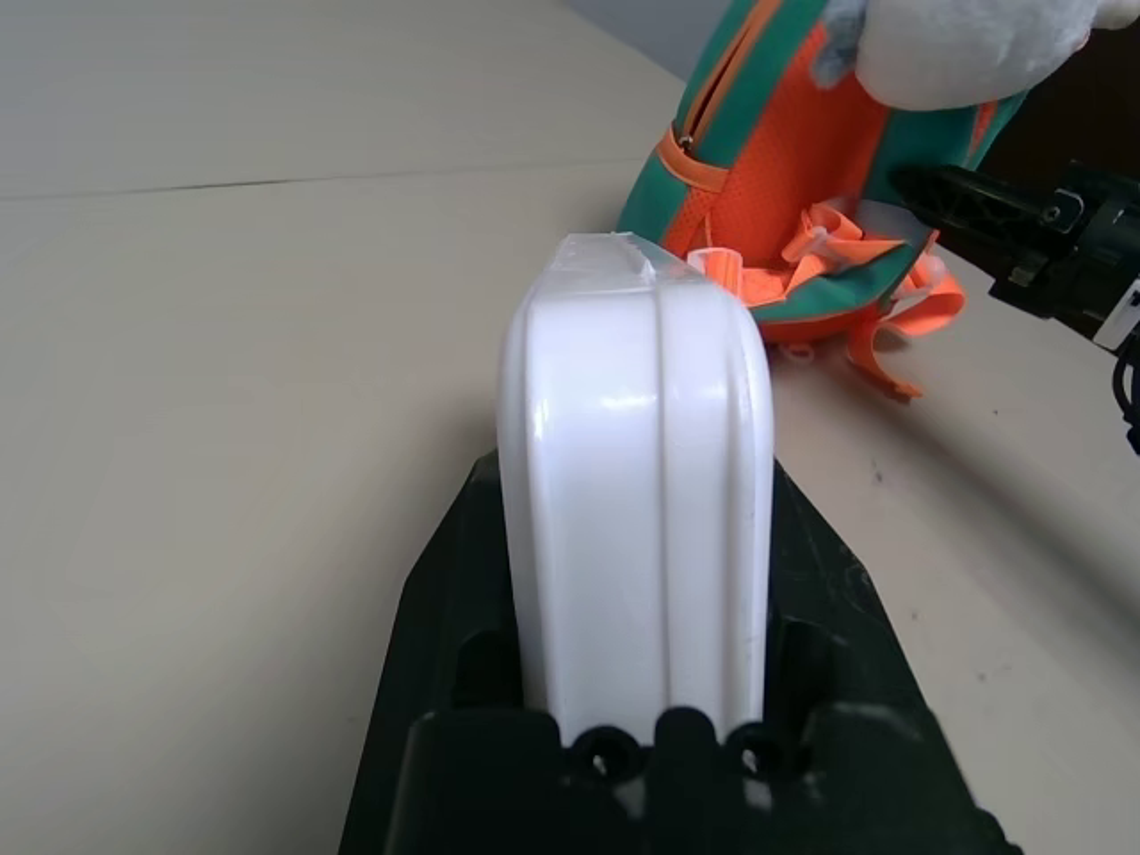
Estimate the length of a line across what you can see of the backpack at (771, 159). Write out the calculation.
Actual size ≈ 15.0 cm
Edges: (675, 114), (934, 237)
Size in pixels = √((934 - 675)² + (237 - 114)²) = 287 px
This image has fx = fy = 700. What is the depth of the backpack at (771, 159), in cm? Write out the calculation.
Distance = focal length · actual size / size in pixels = 700 · 15.0 / 287 = 36.6 cm
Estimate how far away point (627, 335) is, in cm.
7.8
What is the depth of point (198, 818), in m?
0.178
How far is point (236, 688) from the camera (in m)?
0.203
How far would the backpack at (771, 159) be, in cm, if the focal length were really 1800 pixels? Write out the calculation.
Distance = focal length · actual size / size in pixels = 1800 · 15.0 / 287 = 94.1 cm
